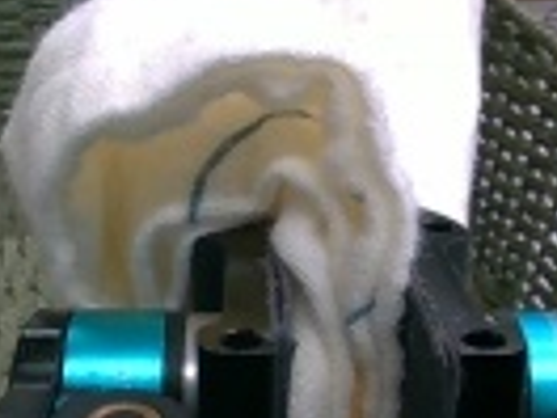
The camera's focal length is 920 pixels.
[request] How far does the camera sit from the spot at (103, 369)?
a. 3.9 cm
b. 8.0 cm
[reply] b
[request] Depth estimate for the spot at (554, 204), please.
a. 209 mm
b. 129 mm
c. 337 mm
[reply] c
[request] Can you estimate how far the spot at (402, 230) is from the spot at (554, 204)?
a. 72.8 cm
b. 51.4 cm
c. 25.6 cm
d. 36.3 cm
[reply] c
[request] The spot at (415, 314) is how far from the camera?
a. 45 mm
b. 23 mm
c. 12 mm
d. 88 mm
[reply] d
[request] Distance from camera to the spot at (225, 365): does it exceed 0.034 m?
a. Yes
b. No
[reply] a
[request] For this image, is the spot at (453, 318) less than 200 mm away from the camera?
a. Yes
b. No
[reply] a
